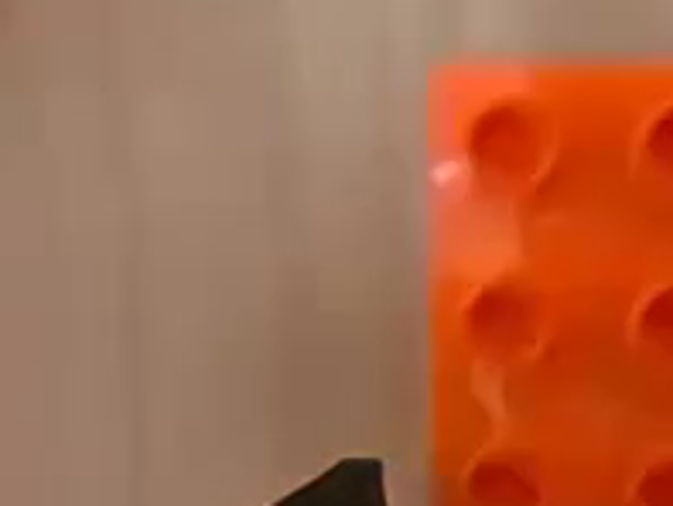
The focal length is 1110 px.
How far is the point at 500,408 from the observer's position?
0.102m

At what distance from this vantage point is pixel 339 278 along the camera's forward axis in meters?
0.128

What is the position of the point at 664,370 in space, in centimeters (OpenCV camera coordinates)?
(3.0, 1.1, 9.7)

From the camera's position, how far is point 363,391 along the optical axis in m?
0.128

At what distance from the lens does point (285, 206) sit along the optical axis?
0.129 meters

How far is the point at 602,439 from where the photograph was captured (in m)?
0.100

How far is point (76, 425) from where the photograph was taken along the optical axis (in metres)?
0.138

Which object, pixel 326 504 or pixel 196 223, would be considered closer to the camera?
pixel 326 504

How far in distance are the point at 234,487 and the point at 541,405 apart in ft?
0.153

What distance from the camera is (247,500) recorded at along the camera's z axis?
0.436 ft

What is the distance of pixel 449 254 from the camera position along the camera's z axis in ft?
0.336

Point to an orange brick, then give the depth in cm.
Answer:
[599,377], 9.9 cm

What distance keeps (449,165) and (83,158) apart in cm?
5.1

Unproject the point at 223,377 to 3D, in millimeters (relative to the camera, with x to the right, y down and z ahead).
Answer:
(-13, 15, 133)

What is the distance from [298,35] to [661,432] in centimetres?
6.0

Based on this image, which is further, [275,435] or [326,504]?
[275,435]

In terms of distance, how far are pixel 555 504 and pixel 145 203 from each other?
6.0 centimetres
